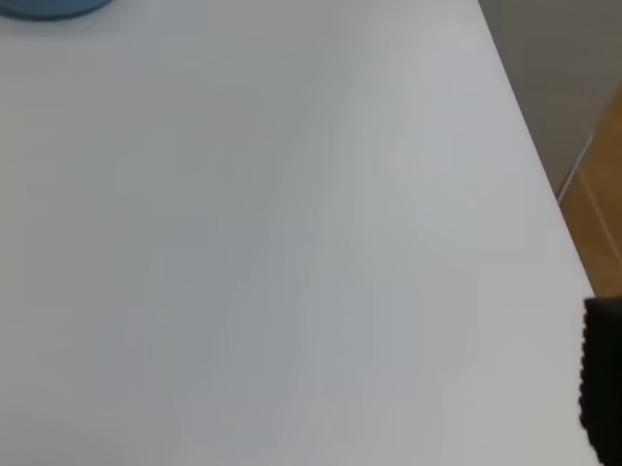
Input: Less than 7 in between the lens and the spot at (82, 116)?
Output: Nope
Input: Is the spot at (9, 368) more than 9 in from where the picture was taken?
Output: Yep
Input: The spot at (23, 106) or the spot at (595, 157): which one is nearer the camera?
Output: The spot at (23, 106)
Input: Depth-wise, which is further back, the spot at (328, 429) or the spot at (261, 30)?
Output: The spot at (261, 30)
